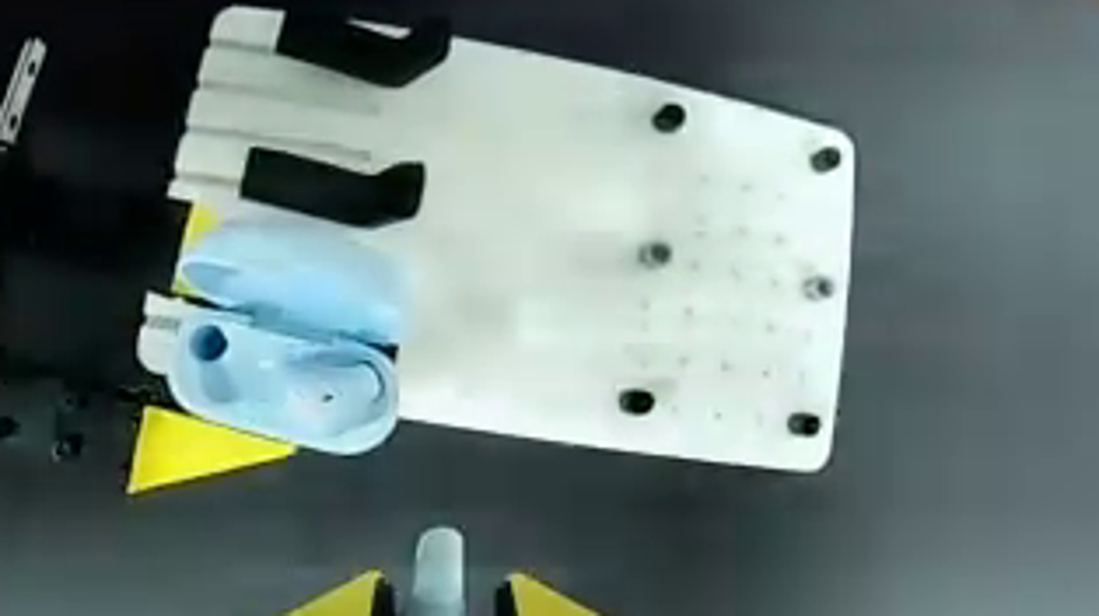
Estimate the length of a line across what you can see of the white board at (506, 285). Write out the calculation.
Real span ≈ 15.6 cm
Edge pixels: (484, 427), (543, 58)
Apparent span = sqrt((543 - 484)^2 + (427 - 58)^2) = 374 px
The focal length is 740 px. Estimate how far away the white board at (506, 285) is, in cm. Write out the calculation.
Depth = focal length * real span / apparent span = 740 * 15.6 / 374 = 30.9 cm
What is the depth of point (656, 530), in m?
0.296
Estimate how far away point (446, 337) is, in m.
0.288
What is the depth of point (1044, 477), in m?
0.324
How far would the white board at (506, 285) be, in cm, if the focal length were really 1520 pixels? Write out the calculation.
Depth = focal length * real span / apparent span = 1520 * 15.6 / 374 = 63.4 cm
